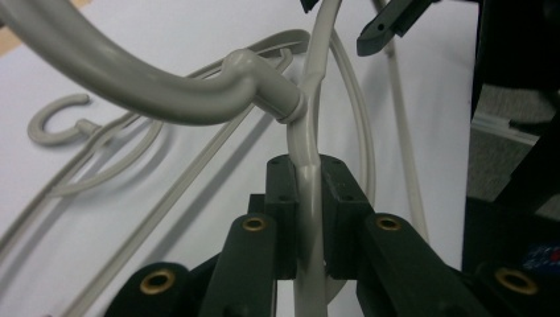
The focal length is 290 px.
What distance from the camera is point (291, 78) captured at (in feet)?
1.02

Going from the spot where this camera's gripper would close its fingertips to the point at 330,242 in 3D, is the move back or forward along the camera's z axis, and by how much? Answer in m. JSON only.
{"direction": "back", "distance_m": 0.034}

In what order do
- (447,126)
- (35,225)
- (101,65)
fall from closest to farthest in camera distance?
(101,65), (35,225), (447,126)

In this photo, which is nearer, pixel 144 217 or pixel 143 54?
pixel 144 217

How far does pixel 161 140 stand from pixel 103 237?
93 millimetres

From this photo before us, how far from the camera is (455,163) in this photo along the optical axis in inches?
9.91

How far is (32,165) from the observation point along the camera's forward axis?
0.24 meters

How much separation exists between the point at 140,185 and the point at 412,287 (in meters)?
0.23

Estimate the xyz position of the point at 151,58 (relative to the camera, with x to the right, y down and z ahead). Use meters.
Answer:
(-0.149, -0.115, 0.329)

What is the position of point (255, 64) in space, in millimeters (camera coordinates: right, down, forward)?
(-7, -25, 76)

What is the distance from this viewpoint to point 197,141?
260mm

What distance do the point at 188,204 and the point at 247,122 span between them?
9.6 centimetres

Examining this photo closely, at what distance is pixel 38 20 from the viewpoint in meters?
0.05

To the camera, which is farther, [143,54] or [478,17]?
[478,17]

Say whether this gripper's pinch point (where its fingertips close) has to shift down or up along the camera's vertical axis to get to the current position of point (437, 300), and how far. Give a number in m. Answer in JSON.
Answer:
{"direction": "down", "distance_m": 0.017}

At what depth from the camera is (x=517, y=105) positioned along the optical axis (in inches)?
46.56

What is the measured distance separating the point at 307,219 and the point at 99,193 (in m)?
0.21

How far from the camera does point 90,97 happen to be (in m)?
0.29

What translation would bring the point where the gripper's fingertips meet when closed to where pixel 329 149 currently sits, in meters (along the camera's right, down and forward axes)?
(0.035, -0.015, 0.143)

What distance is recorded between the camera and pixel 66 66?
0.05m

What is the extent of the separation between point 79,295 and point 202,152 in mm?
132

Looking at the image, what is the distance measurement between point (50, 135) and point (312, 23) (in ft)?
1.04

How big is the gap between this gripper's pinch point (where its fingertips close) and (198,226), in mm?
130

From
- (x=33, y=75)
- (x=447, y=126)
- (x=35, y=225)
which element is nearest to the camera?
(x=35, y=225)

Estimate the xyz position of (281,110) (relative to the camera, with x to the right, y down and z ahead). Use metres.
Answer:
(0.001, -0.015, 0.090)

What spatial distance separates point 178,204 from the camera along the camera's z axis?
224mm

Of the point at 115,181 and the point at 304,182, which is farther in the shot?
the point at 115,181
